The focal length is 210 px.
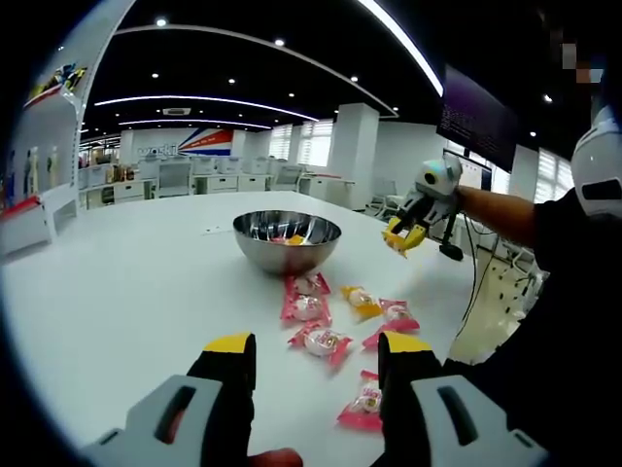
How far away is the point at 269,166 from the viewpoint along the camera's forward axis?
2620 millimetres

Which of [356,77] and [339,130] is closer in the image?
[356,77]

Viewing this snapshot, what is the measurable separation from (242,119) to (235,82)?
2.684m

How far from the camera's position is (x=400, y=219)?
1.138 feet

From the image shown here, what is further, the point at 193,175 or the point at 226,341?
the point at 193,175

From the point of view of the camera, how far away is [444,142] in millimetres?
3740

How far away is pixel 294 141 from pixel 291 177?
3603 millimetres

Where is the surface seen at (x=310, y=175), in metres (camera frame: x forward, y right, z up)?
(3.210, -0.118, 0.990)

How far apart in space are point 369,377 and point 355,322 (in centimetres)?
10.5

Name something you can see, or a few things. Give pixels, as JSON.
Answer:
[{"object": "white counter", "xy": [126, 282]}]

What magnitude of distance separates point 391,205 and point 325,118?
401.8 centimetres

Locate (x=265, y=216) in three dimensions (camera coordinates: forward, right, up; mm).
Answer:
(430, -112, 44)

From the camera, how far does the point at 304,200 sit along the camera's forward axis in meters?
1.091

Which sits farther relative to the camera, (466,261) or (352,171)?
(352,171)

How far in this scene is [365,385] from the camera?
0.535 feet

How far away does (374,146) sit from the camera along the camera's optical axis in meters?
4.311

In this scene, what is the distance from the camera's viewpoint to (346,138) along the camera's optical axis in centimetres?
415.1

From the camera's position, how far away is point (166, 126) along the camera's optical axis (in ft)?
16.214
